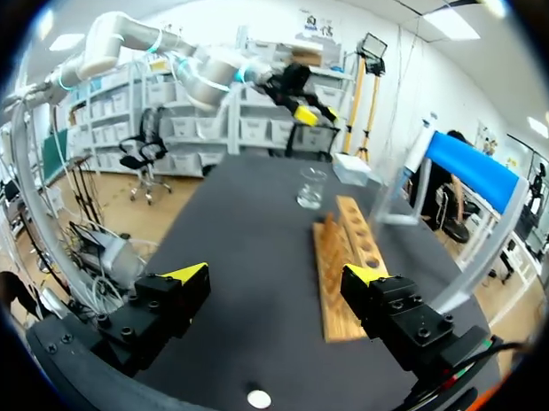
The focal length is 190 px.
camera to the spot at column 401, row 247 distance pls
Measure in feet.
roughly 1.2 ft
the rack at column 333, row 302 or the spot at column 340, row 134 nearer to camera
the rack at column 333, row 302
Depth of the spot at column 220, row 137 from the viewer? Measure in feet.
roughly 5.9 ft
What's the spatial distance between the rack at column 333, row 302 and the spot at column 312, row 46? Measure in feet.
roughly 6.8 ft
